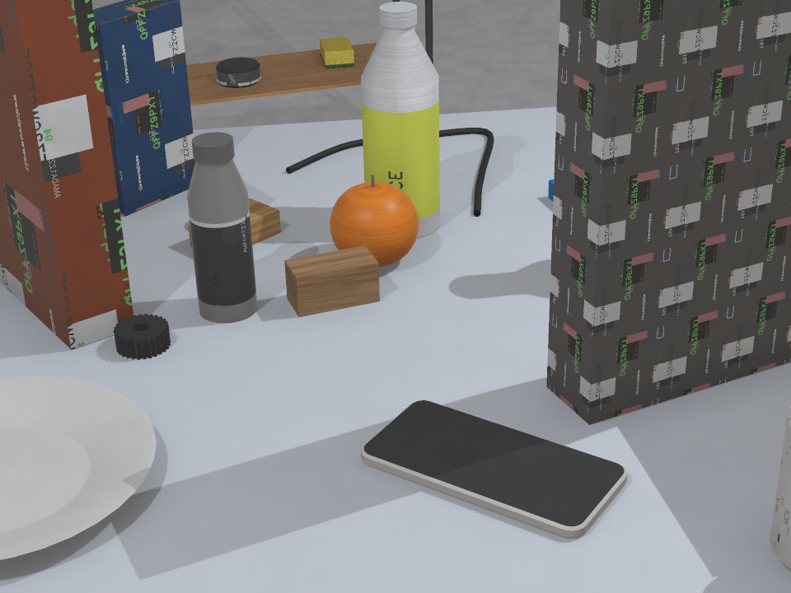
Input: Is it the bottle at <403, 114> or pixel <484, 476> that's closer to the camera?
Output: pixel <484, 476>
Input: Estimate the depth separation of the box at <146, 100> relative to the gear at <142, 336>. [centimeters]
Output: 19.8 centimeters
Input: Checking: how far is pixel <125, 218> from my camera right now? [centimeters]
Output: 118.8 centimeters
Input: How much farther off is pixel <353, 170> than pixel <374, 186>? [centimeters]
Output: 20.0 centimeters
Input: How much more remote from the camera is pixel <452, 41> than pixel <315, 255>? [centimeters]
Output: 252.0 centimeters
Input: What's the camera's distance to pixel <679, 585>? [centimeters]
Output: 74.5 centimeters
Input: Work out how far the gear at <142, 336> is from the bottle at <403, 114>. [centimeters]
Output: 28.1 centimeters
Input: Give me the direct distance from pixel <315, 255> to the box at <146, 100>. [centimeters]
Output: 24.6 centimeters
